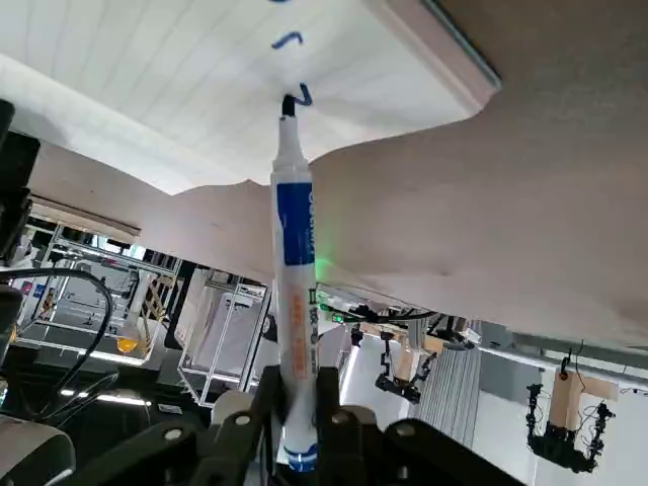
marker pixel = 292,293
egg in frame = no
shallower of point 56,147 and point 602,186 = point 602,186
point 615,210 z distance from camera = 16.5 cm
